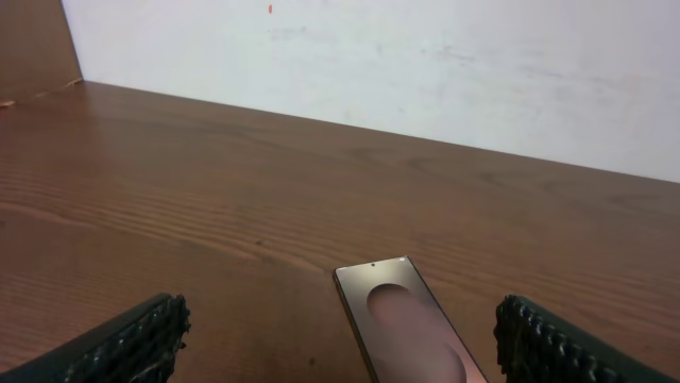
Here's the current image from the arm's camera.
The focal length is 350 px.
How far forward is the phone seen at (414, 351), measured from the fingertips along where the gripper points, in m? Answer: approximately 0.105 metres
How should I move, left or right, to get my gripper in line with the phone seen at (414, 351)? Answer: right
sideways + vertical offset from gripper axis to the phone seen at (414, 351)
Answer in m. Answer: 0.053 metres to the right, then 0.144 metres down
